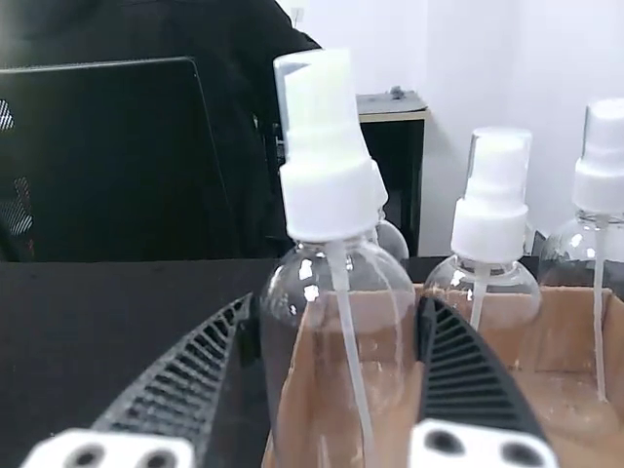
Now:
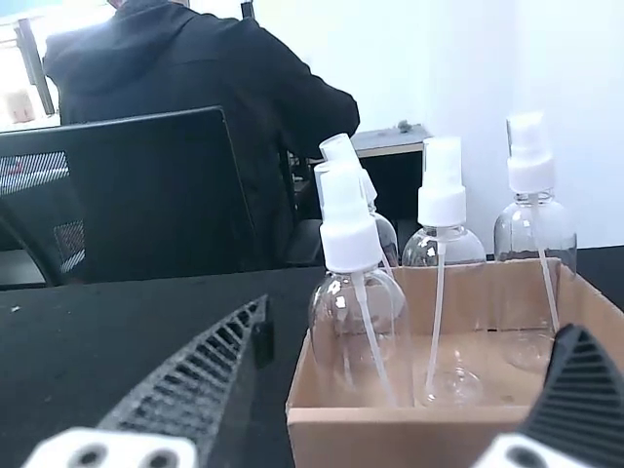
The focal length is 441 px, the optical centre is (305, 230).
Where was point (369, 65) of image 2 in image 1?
[364, 23]
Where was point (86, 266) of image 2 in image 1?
[34, 233]
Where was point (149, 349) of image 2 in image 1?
[77, 373]
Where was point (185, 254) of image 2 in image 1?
[149, 227]
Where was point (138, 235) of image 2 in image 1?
[95, 202]
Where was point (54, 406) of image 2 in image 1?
out of view
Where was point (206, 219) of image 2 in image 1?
[173, 189]
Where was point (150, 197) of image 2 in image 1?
[108, 159]
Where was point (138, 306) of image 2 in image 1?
[74, 306]
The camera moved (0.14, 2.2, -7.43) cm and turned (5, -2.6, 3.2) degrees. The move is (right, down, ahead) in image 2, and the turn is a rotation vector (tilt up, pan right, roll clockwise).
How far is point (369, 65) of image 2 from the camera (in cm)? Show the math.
Match in image 1: (364, 23)
Lens distortion: small
Without the rotation = (364, 23) rotated by (-5, 2.6, -3.2) degrees = (372, 64)
Shift in x = 372 - 369 = 3 px, too small to triangulate
Estimated depth ~ 174.2 cm
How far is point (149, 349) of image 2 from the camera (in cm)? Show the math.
Match in image 1: (77, 373)
Lens distortion: small
Without the rotation = (77, 373) rotated by (-5, 2.6, -3.2) degrees = (104, 425)
Shift in y = 425 - 349 = 76 px
Pixels from centre = 425 - 230 = 195 px
Depth = (focal length * move down - pixels from centre * move ahead) / shift = (441 * 2.2 - 195 * (-7.43)) / 76 = (970.2 - (-1448.85)) / 76 = 2419.05 / 76 = 31.8 cm
